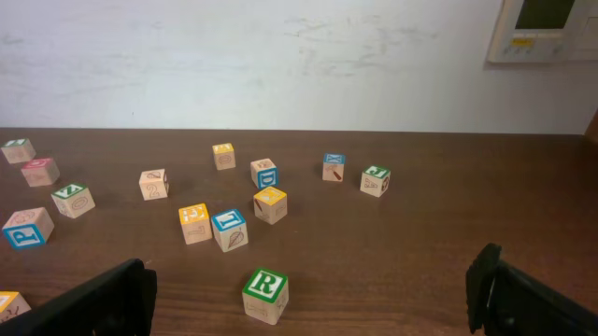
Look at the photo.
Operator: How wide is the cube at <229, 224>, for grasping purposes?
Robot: 1.5 in
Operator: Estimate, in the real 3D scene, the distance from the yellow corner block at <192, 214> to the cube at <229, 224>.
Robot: 1.9 in
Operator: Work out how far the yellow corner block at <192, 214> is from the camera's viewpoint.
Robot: 13.5 in
